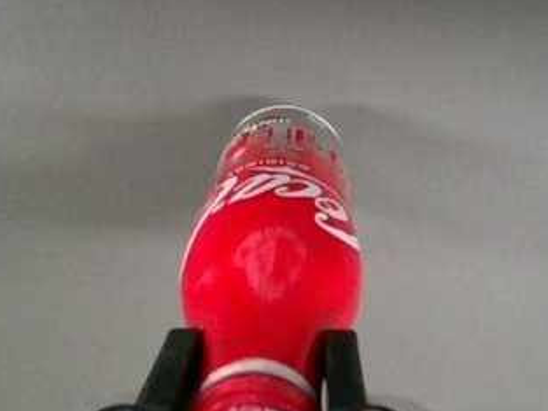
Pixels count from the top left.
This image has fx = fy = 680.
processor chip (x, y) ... Not in frame
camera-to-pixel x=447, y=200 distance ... 34.3 cm
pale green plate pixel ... Pale green plate not visible
